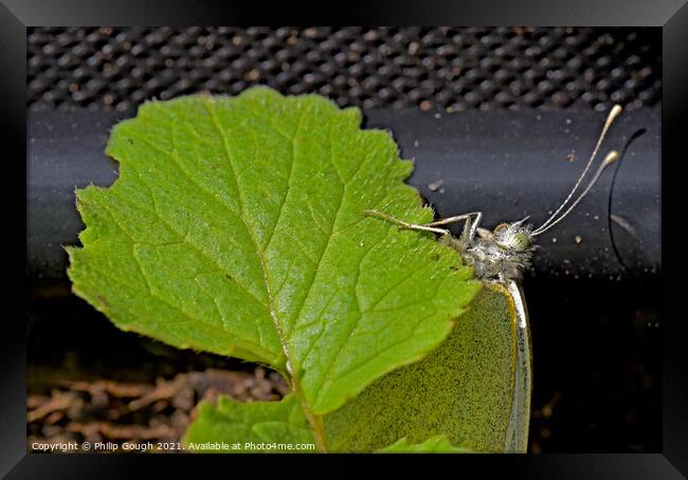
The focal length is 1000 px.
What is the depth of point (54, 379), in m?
0.09
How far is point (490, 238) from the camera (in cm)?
8.8
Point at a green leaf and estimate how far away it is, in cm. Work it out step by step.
Location: (269, 243)
Opposite edges: (91, 186), (459, 313)
Apparent size = sqrt((459 - 91)^2 + (313 - 186)^2) = 389 px
Actual size: about 3.1 cm
Depth = focal length * actual size / apparent size = 1000 * 3.1 / 389 = 8.0 cm
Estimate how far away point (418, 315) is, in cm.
7.9
